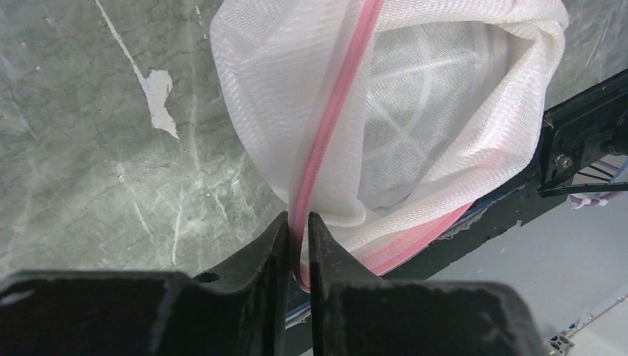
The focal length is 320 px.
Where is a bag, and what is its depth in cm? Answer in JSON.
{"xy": [384, 92], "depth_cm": 19.3}
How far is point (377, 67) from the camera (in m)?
0.18
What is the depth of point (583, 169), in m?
0.33
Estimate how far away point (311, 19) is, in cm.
13.5
